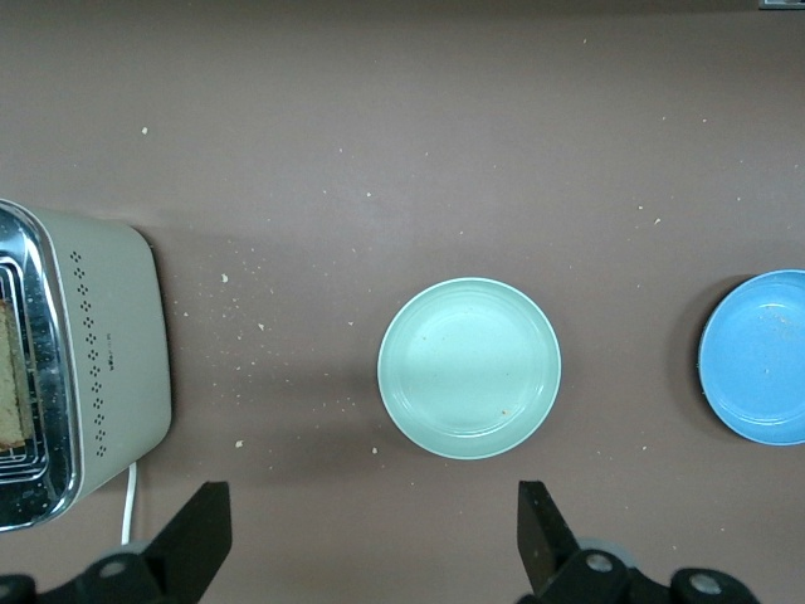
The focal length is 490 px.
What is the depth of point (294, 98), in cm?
52.0
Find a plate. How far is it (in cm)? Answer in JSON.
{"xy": [471, 361], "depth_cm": 54.2}
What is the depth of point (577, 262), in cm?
54.3
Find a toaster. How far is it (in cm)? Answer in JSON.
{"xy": [84, 361], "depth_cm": 37.5}
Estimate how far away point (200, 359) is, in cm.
53.5
